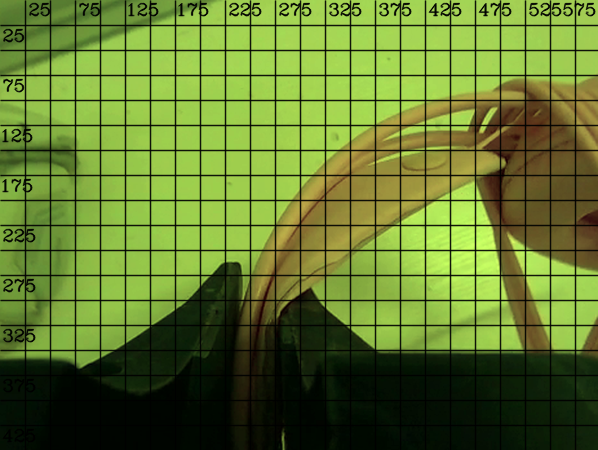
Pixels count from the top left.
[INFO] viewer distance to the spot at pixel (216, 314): 10.2 centimeters
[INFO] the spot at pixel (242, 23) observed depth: 44.7 centimeters
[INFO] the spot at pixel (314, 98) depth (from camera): 43.5 centimeters
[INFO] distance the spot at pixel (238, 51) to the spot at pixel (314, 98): 8.1 centimeters
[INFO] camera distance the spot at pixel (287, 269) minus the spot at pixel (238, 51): -33.0 centimeters
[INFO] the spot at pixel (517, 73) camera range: 44.5 centimeters
